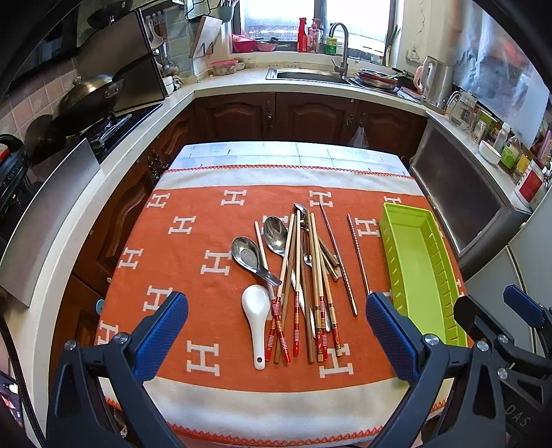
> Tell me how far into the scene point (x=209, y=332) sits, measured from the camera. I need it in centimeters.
approx. 25.8 cm
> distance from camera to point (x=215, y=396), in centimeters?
approx. 20.3 cm
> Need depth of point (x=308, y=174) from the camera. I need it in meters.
approx. 0.464 m
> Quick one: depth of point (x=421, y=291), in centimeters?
approx. 28.7 cm
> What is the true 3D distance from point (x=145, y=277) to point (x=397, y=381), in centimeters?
approx. 42.1 cm
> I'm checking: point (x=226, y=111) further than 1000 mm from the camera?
no
